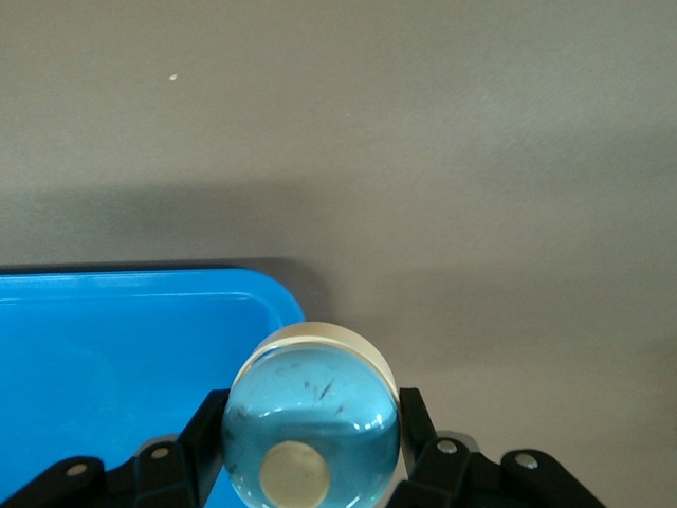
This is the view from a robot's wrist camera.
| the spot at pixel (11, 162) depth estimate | 231 mm |
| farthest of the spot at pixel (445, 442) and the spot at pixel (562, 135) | the spot at pixel (562, 135) |
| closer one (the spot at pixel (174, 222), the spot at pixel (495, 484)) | the spot at pixel (495, 484) |
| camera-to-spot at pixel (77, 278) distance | 213 mm |
